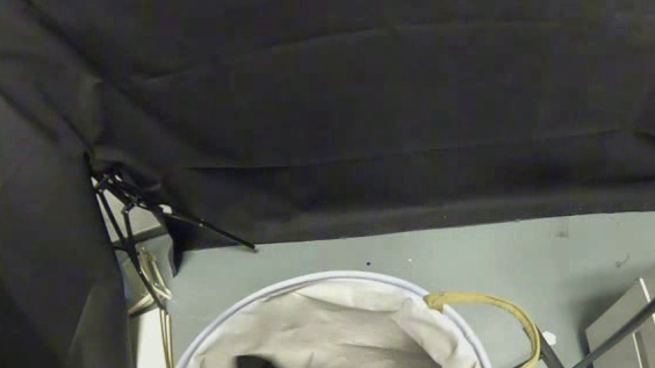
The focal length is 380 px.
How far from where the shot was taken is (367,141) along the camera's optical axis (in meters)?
0.83

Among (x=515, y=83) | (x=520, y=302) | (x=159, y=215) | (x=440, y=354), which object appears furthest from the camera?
(x=159, y=215)

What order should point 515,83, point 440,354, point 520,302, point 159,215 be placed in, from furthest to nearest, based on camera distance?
point 159,215
point 520,302
point 515,83
point 440,354

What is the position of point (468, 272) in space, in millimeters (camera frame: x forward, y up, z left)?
(990, -279, -410)

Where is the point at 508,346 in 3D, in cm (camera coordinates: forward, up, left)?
(78.1, -45.4, -46.7)

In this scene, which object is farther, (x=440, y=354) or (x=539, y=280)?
(x=539, y=280)

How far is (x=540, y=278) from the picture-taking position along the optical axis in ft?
3.02

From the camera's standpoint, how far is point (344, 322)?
59.5 cm

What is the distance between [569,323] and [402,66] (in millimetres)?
852

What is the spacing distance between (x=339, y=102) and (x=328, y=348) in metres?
0.56

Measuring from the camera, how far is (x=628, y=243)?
3.018ft

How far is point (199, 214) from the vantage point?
1.04 m

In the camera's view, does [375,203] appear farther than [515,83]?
Yes

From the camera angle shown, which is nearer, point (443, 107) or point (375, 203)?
point (443, 107)

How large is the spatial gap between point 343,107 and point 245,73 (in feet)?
0.70

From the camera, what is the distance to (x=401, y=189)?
95.5 centimetres

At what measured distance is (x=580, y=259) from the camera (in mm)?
931

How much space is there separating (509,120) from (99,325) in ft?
3.98

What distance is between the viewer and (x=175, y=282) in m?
1.16

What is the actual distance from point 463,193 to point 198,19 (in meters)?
0.80

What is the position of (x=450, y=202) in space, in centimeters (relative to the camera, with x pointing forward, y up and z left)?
(98.9, -5.0, -33.8)

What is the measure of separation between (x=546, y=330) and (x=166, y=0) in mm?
1225

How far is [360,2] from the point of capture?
58.0cm
